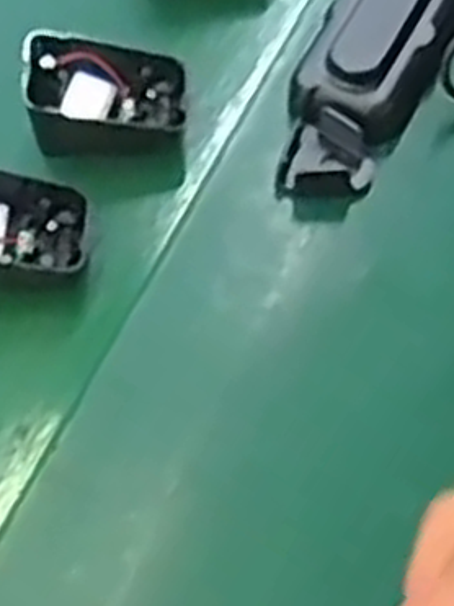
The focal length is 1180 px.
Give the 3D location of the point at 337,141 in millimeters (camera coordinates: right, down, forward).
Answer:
(48, -70, 508)

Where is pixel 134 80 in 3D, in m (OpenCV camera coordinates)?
(-0.040, -0.097, 0.522)

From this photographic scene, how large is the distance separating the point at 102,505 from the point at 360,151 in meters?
0.19

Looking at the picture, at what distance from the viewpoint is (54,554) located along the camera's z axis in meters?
0.42

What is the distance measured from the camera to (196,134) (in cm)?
53.7

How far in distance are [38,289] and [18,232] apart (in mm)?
28

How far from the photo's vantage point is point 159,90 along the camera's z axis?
526 mm

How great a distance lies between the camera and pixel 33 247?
1.593 feet

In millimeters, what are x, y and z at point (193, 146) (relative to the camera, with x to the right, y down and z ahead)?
(-15, -71, 536)

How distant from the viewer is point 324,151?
1.681ft

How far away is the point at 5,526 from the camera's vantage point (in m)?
0.43

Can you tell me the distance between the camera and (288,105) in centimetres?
52.1

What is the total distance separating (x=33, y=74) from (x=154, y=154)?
0.07m

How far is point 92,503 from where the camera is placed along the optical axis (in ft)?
1.41

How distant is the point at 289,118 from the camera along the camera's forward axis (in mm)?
519

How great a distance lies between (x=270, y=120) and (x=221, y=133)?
0.088 feet
